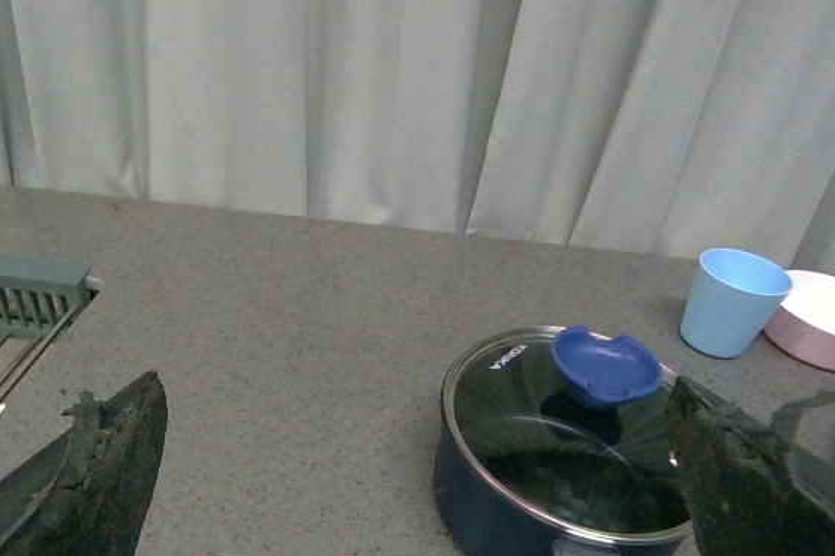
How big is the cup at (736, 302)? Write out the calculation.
Real span ≈ 10.4 cm
Opposite edges: (721, 357), (750, 253)
Apparent span = √((750 - 721)² + (357 - 253)²) = 108 px
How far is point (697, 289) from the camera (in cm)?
55.3
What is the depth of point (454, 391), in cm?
38.3
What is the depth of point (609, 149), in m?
0.642
